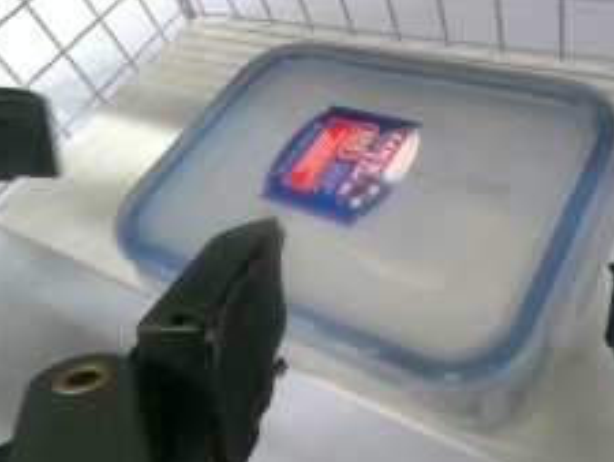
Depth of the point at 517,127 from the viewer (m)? Roughly 0.147 m from the viewpoint.
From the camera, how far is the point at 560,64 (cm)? 23.2 cm, roughly.
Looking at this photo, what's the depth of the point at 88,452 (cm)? Roughly 5.9 cm from the viewpoint.
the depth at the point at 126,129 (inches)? That's 11.8 in.
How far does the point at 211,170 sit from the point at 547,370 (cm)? ~11.1 cm
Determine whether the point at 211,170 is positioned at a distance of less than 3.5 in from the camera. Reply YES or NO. NO
